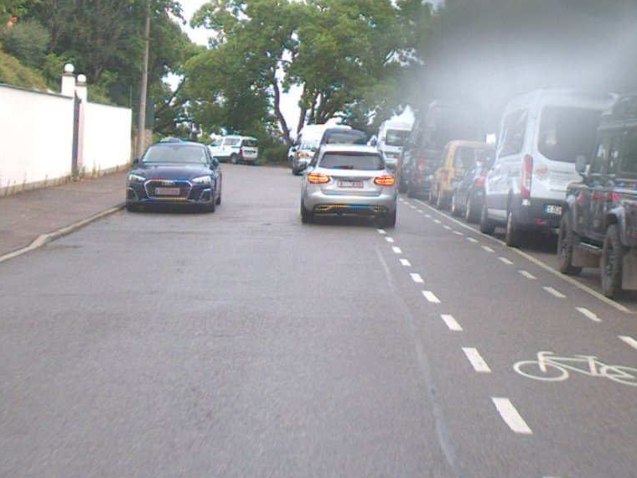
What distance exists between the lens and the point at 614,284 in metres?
14.7

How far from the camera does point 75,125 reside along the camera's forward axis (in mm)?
38817

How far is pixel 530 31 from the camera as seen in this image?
24.3 metres

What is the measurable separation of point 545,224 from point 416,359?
11488mm

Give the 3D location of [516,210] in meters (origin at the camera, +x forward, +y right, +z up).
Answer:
(21.80, 3.21, 0.43)

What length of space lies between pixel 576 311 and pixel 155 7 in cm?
4433

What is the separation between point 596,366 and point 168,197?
1919 centimetres

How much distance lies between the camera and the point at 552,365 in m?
9.60

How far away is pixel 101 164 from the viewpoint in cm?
4481

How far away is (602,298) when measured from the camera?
14.6 metres

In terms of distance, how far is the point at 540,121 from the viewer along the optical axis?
21.0 meters

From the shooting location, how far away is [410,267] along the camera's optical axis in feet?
56.9

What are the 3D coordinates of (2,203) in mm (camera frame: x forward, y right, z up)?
(26772, -6119, 683)

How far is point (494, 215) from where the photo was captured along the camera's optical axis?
24507 millimetres

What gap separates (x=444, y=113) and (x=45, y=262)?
2447 centimetres

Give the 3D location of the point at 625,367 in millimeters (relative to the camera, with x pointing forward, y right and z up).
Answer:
(9953, 2265, -904)
